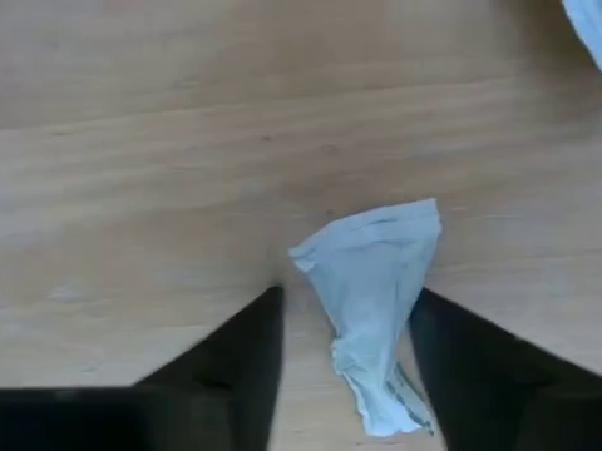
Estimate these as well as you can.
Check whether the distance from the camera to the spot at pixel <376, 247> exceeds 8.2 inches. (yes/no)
no
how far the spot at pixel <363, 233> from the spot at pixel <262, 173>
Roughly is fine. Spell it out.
one inch
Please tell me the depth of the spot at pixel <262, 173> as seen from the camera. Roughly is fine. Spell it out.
four inches
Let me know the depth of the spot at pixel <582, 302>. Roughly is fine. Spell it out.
four inches
